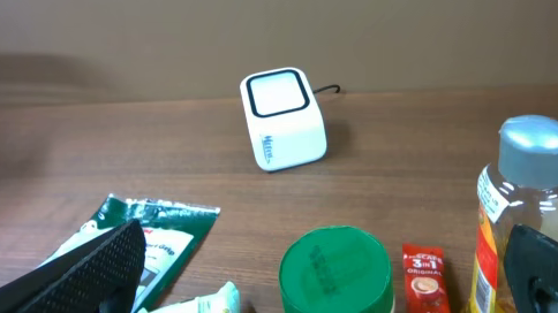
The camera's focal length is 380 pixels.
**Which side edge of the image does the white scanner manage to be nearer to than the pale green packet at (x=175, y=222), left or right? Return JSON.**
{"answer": "right"}

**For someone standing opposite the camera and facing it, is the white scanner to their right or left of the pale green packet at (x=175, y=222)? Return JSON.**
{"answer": "left"}

